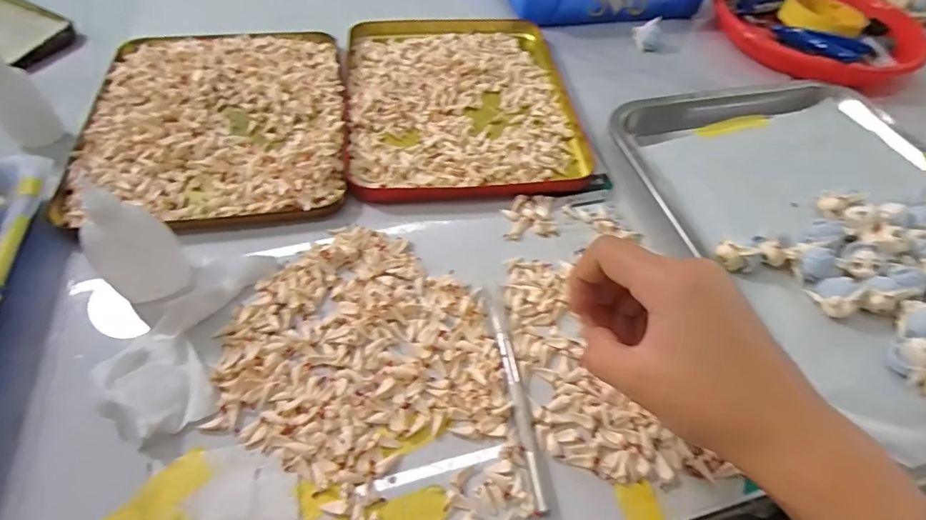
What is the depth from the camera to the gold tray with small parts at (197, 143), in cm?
41.4
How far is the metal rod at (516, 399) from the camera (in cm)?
29.1
